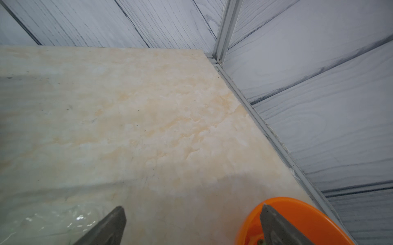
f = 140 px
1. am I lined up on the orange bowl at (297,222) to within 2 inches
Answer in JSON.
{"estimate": false}
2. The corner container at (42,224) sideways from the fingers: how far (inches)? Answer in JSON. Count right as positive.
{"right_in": -5}
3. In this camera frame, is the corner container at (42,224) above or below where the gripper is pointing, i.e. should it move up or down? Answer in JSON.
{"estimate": "down"}
